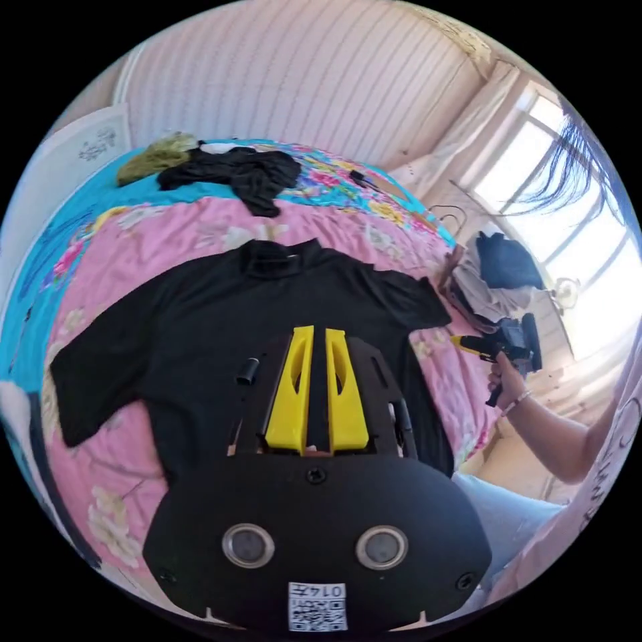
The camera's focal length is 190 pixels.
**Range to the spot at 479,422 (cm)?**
36.0 centimeters.

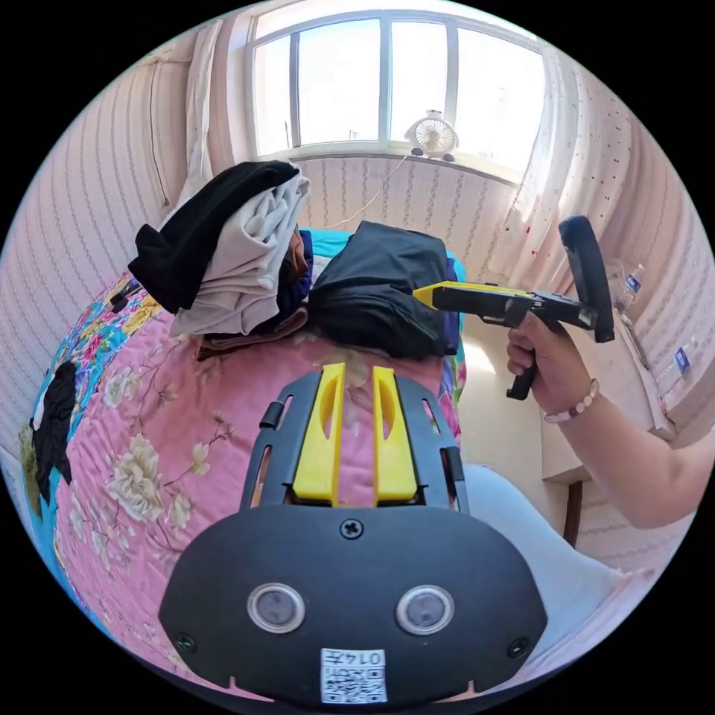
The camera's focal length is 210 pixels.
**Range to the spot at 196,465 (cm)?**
23.9 centimeters.

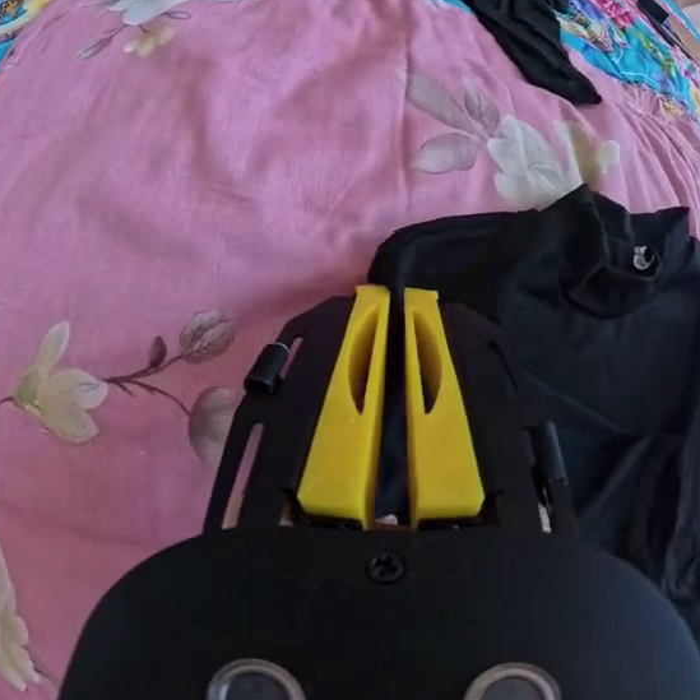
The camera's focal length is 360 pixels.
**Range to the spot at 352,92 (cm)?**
18.6 centimeters.

